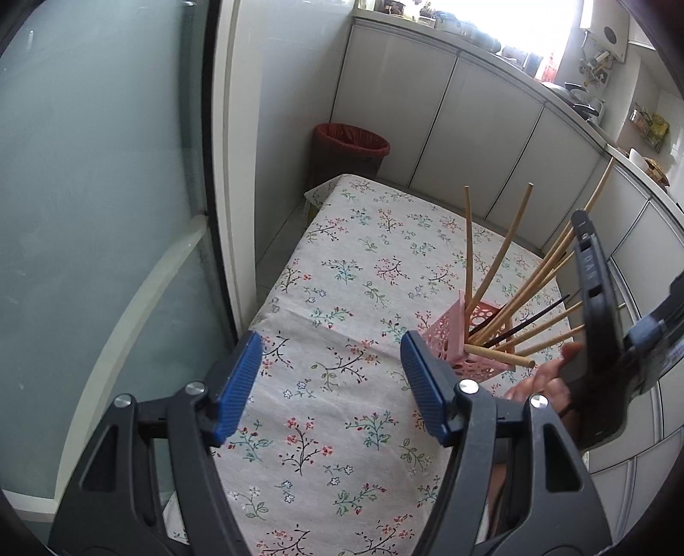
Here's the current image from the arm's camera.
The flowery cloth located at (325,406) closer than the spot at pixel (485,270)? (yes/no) Yes.
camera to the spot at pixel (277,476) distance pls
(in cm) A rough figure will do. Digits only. 18
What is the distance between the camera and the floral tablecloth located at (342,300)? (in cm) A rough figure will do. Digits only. 33
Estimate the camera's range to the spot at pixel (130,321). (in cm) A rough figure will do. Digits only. 13
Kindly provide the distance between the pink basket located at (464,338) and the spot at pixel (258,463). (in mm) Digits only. 227
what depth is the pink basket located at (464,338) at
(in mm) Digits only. 220
